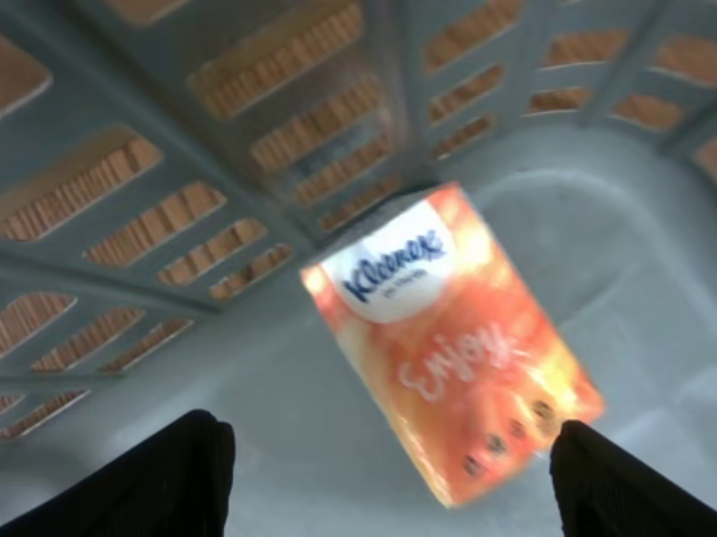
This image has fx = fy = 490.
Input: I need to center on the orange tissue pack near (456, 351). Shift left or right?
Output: Hmm, right.
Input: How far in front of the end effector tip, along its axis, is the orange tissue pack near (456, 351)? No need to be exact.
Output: Around 0.03 m forward.
